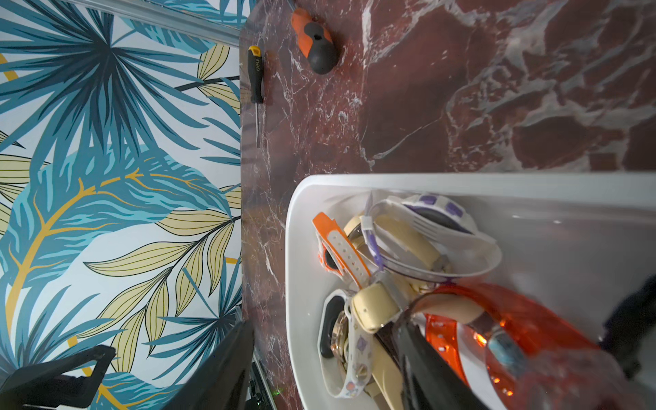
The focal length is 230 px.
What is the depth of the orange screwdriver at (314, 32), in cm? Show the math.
Actual size ≈ 2.8 cm
Edges: (297, 41), (324, 27)
Size in the image = √((324 − 297)² + (41 − 27)²) = 30 px
Distance from the camera = focal length × actual size ÷ size in the image = 230 × 2.8 ÷ 30 = 21.5 cm
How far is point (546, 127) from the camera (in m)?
0.100
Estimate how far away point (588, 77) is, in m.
0.089
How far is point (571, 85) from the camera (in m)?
0.093
